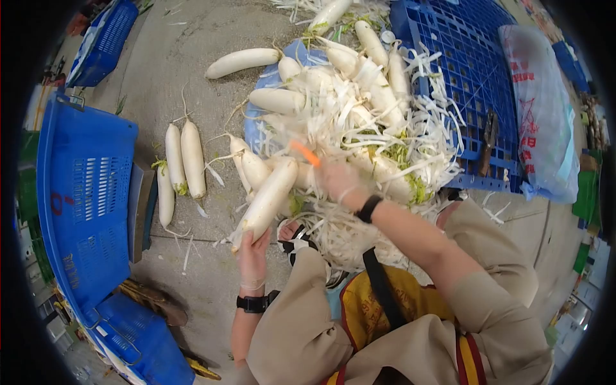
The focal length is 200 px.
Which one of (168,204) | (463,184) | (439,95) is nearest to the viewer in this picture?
(439,95)

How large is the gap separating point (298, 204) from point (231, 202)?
231mm

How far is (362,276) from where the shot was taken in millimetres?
418

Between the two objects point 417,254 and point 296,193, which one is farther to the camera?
point 296,193

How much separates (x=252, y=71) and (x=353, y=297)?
0.709 meters

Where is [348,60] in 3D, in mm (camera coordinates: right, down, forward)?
(83, -352, 415)

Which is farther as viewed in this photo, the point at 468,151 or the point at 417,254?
the point at 468,151

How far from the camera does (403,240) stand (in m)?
0.306

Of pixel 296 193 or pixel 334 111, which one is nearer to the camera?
pixel 334 111

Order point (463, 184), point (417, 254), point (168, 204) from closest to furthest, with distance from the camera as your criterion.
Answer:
1. point (417, 254)
2. point (463, 184)
3. point (168, 204)

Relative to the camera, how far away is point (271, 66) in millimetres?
517

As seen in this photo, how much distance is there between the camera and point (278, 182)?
41.9cm

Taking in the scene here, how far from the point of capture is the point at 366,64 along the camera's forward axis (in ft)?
1.253

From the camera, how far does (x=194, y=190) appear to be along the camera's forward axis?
20.71 inches

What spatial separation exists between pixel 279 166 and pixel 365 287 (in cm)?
32.9

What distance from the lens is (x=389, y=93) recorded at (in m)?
0.415

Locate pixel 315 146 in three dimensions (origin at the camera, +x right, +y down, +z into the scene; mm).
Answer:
(-2, -127, 490)

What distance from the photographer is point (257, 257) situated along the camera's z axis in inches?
15.07

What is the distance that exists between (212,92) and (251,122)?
21.8 cm

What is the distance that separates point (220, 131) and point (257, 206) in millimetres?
331

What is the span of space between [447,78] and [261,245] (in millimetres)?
676

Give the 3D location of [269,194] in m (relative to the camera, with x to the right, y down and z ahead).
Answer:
(-0.096, -0.005, 0.405)

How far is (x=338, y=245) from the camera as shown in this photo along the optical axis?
0.508 meters
